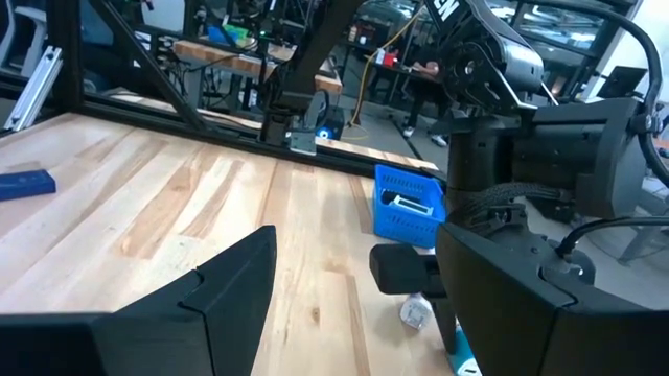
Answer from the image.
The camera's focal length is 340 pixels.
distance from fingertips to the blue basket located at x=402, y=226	0.387 metres
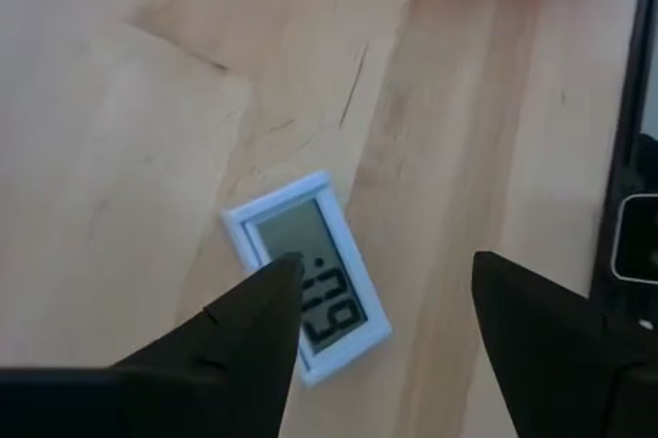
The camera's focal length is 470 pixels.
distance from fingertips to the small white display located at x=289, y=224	0.052 metres
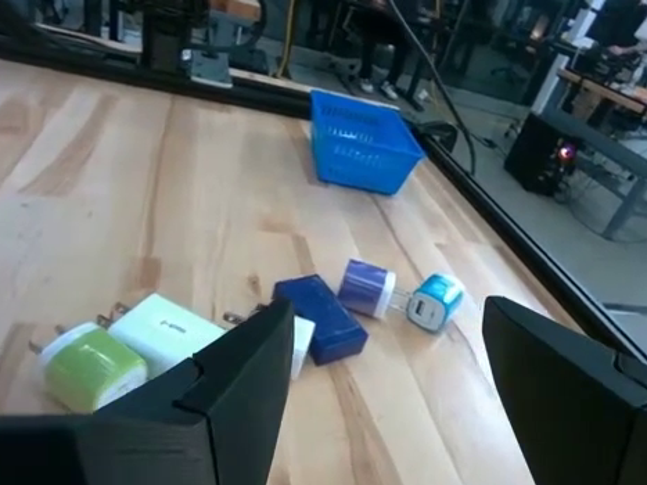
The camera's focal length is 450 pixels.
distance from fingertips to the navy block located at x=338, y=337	0.163 metres
